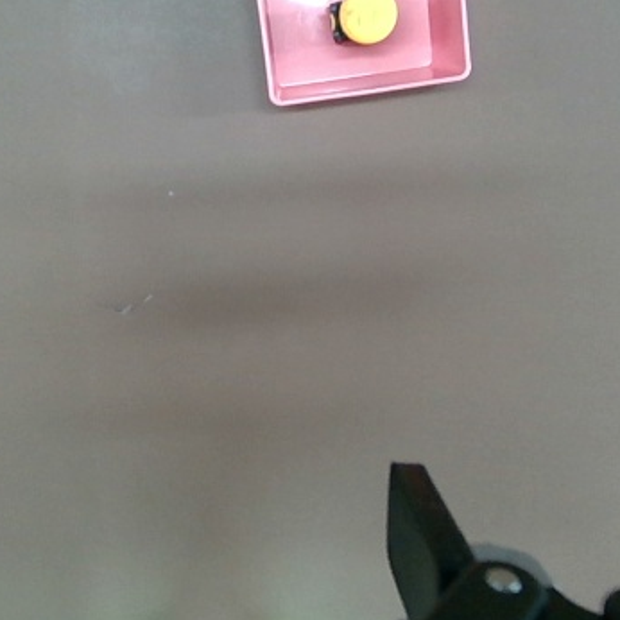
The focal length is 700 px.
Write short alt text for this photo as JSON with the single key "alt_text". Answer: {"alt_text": "A pink tray holding a small yellow and black object on a grey surface, with part of a black gripper at the lower right."}
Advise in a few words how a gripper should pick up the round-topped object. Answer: Grip its sides from above, gently.
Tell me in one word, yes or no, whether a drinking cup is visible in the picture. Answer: No
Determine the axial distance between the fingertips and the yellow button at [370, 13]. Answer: 13.0 inches
